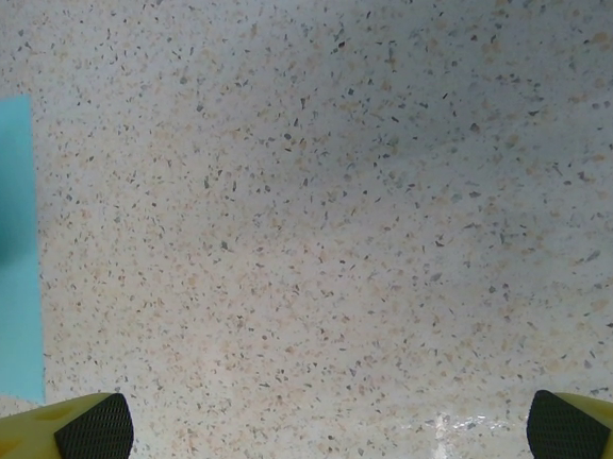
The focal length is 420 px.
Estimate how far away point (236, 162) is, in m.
0.19
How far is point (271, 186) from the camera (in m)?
0.19
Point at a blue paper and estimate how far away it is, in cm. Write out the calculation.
Position in the image: (11, 292)
Endpoints: (13, 98), (13, 395)
Span in pixels = 395 − 98 = 297 px
True span ≈ 19.0 cm
Distance from the camera = focal length × true span ÷ span in pixels = 420 × 19.0 ÷ 297 = 26.9 cm
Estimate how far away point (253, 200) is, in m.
0.19
